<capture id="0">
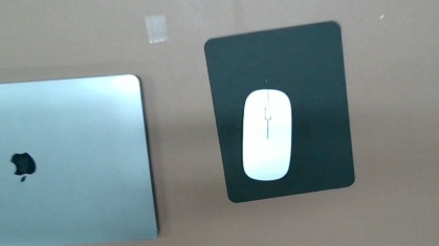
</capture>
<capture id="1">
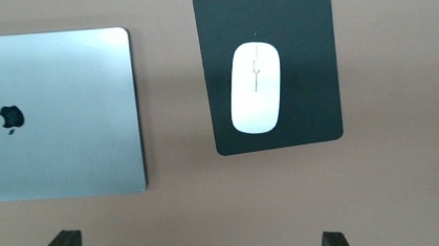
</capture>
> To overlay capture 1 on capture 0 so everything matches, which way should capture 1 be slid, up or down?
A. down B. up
A. down
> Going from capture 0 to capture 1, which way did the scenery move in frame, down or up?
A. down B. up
B. up
